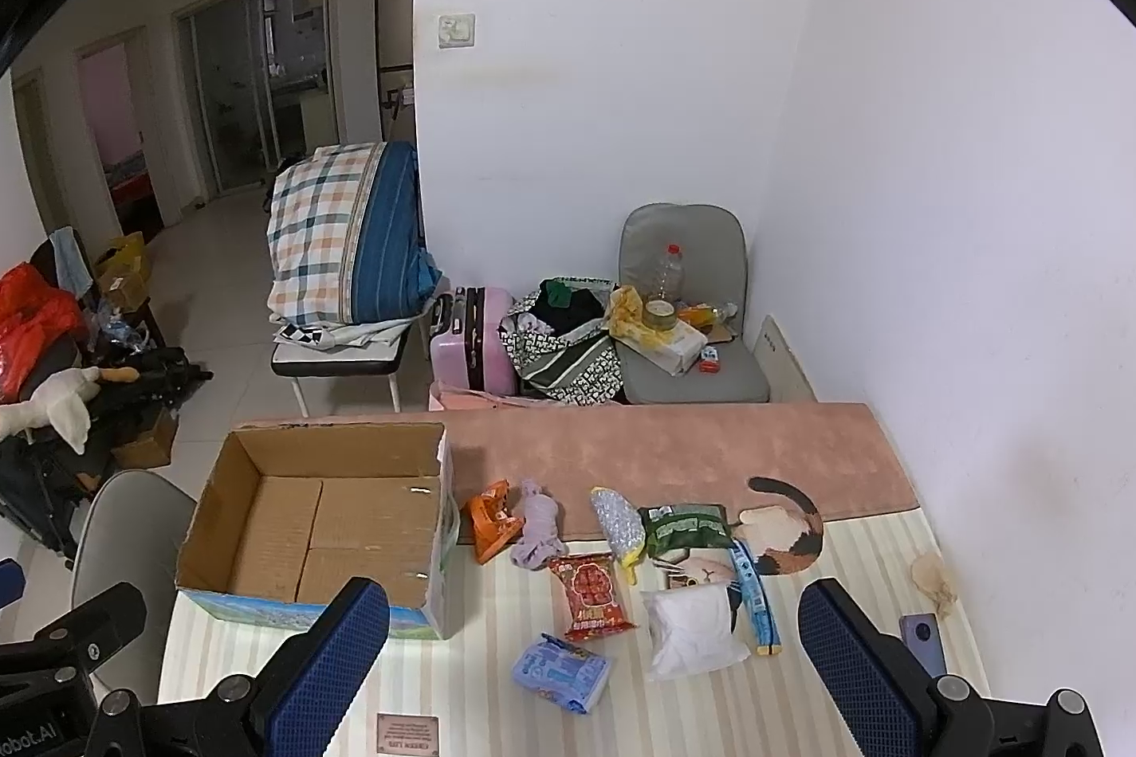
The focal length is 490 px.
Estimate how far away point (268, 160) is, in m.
3.23
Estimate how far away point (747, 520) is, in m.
0.69
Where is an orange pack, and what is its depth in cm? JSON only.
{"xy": [491, 522], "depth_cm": 60.5}
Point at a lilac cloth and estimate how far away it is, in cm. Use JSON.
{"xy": [536, 528], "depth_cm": 62.3}
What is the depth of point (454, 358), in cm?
128.9
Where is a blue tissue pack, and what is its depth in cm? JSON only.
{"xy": [562, 671], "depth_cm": 49.5}
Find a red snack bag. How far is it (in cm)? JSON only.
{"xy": [592, 593], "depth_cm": 57.0}
